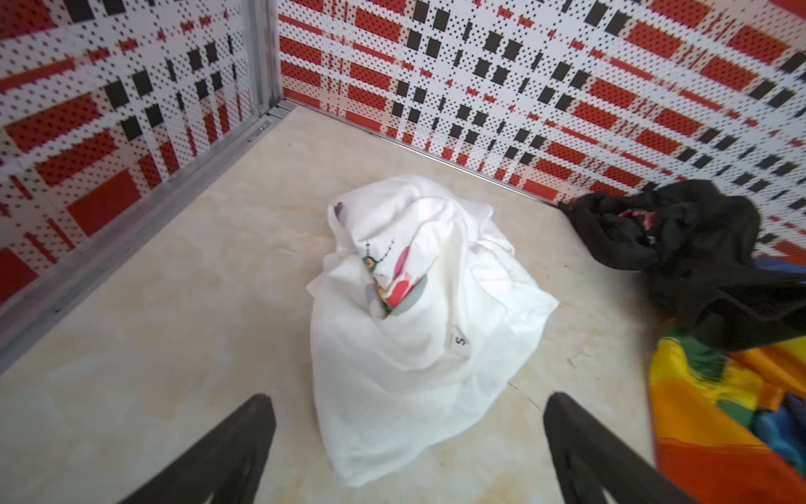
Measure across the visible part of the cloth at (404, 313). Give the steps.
Actual span ≈ 21.2 cm
Endpoints: (338, 199), (469, 426)
Apparent span = √((469 - 338)² + (426 - 199)²) = 262 px
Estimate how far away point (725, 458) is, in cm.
23.8
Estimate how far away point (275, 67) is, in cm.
47.3
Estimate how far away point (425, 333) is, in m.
0.20
